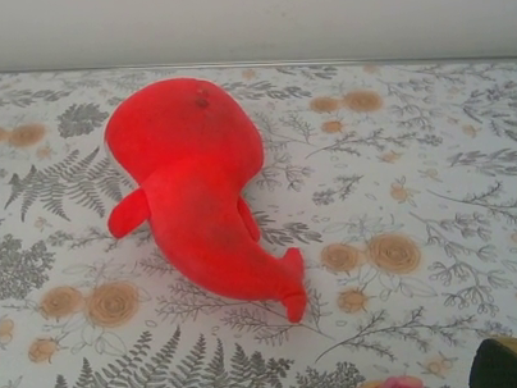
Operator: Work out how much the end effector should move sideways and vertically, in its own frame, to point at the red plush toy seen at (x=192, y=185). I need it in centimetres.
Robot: It's 1.9 cm left and 9.0 cm down.
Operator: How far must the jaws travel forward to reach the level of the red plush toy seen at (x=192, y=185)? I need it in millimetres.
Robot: About 255 mm along the axis.
